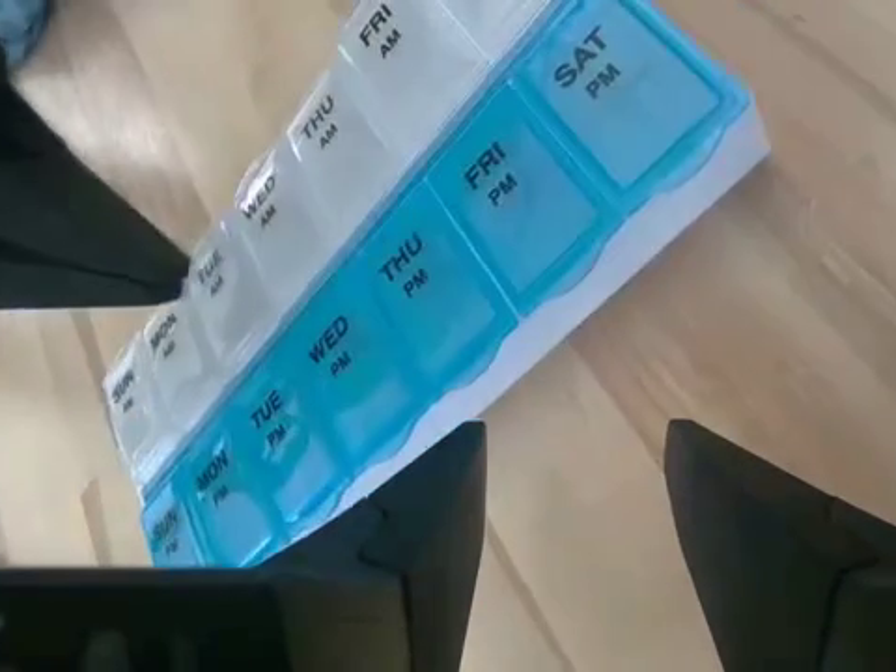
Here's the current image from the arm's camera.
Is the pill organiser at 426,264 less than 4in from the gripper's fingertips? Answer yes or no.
Yes.
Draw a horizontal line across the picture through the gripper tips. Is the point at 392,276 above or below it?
Above.
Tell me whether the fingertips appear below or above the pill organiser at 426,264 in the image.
Below.
